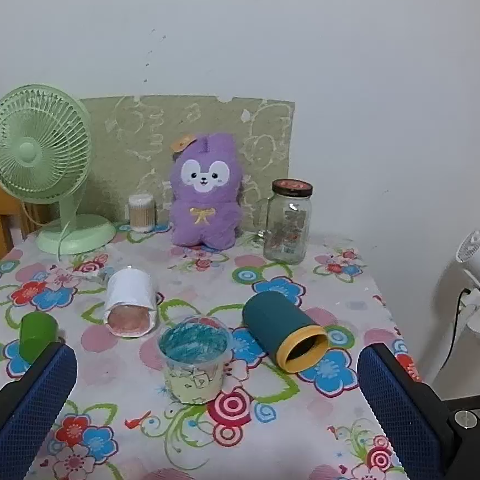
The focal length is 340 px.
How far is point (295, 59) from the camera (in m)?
0.58
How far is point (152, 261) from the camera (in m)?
0.60
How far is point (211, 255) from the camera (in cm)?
62.9
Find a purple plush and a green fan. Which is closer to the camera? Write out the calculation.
Purple plush: at (207, 175), depth ≈ 62.3 cm
Green fan: at (36, 142), depth ≈ 48.0 cm
Depths: 48.0 < 62.3
Closer to the camera: green fan
